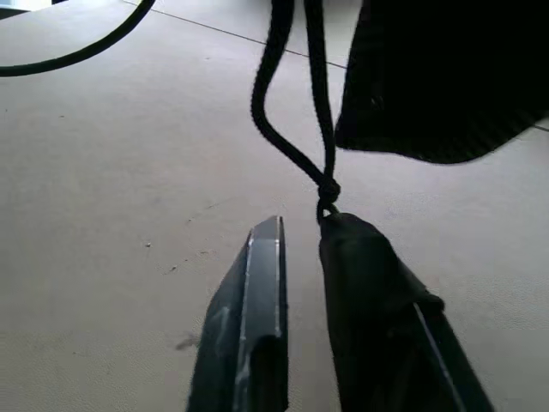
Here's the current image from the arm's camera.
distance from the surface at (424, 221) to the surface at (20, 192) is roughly 0.216 m
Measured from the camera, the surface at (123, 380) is 0.114 m away.
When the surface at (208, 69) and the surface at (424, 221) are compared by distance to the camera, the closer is the surface at (424, 221).
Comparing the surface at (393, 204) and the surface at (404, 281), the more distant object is the surface at (393, 204).
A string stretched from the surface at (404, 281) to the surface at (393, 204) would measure 0.098 m.
